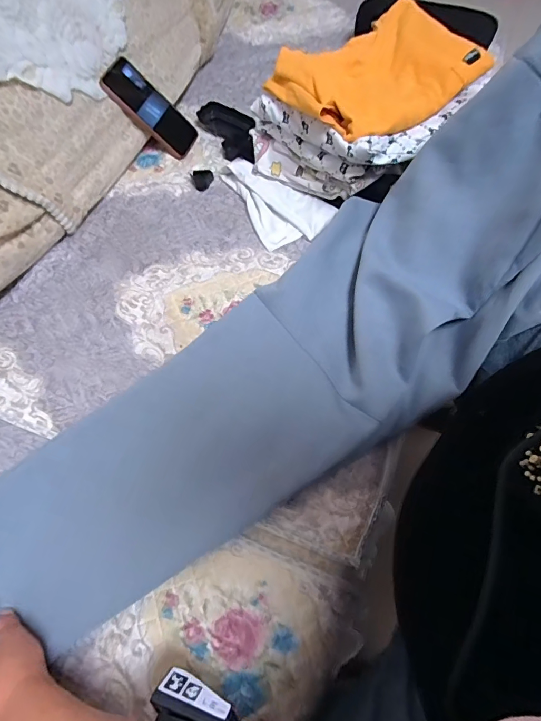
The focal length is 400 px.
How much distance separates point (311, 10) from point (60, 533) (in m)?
1.02

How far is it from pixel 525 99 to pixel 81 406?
0.62m

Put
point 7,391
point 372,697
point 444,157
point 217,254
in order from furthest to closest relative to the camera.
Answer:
point 217,254 → point 7,391 → point 444,157 → point 372,697

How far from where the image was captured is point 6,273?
56.5 centimetres

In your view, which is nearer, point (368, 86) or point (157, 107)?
point (368, 86)

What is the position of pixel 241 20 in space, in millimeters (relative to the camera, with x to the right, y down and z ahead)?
(-56, -703, 826)

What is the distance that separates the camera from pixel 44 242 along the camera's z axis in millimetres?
600

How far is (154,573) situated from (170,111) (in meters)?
0.71

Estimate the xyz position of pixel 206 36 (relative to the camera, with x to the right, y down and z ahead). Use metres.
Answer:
(-0.112, -0.589, 0.730)

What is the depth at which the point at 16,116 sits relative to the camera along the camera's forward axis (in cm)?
53.9

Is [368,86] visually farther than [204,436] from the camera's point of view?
Yes

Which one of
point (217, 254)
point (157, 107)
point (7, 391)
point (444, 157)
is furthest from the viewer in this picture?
point (157, 107)

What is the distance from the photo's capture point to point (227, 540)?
17.53 inches

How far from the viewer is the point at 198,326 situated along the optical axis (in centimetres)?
56.8

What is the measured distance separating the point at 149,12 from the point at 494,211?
0.63 m

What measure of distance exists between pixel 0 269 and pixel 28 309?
0.06m

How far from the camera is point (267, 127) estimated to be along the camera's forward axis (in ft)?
2.01

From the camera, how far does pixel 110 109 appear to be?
0.64 m

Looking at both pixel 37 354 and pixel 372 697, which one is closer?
pixel 372 697

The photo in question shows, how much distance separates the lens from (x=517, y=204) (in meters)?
0.43

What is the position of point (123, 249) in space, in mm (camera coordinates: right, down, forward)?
(-225, -171, 629)

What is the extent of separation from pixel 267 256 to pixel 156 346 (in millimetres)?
210

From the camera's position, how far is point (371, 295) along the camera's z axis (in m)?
0.50
